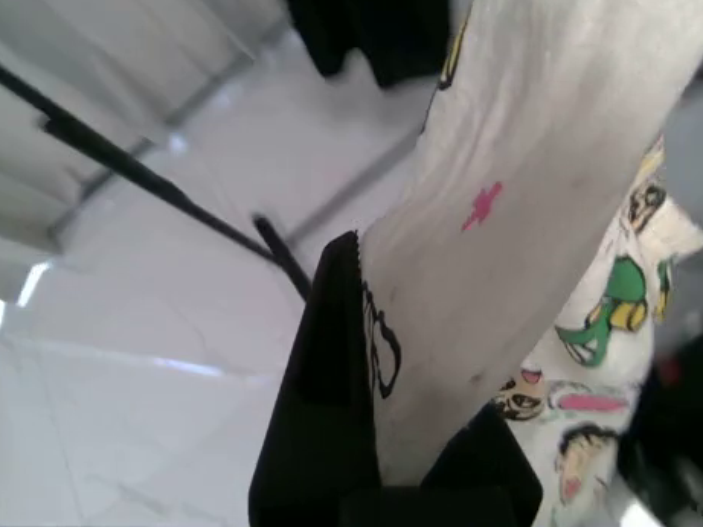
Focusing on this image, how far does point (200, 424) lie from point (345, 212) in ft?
2.16

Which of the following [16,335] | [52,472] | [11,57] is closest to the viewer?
[11,57]

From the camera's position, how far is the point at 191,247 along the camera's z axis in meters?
1.41

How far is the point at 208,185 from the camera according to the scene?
1.46m

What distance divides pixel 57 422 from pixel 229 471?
0.60 meters

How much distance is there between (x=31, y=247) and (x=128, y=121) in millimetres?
512

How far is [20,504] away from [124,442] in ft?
1.28

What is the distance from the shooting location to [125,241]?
149.9 centimetres

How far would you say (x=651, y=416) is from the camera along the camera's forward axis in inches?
29.47

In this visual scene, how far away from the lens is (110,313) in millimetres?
1437

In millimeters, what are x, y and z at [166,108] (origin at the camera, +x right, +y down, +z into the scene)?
(-579, -485, 1509)

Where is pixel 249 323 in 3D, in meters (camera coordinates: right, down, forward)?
(-0.268, 0.158, 1.280)

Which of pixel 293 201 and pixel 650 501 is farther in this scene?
pixel 293 201

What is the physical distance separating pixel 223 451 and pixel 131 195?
86.3 centimetres

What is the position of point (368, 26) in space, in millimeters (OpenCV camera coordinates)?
(27, -387, 804)

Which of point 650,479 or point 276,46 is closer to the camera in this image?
point 650,479

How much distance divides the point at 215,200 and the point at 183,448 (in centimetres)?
69.0

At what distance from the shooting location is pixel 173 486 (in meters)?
1.21

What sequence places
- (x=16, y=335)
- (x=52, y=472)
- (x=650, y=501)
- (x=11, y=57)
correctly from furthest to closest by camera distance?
1. (x=16, y=335)
2. (x=52, y=472)
3. (x=11, y=57)
4. (x=650, y=501)

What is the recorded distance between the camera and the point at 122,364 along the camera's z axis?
4.489 ft

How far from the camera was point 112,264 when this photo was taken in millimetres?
1490

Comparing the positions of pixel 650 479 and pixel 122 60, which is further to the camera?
pixel 122 60

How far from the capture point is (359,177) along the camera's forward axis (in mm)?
1297
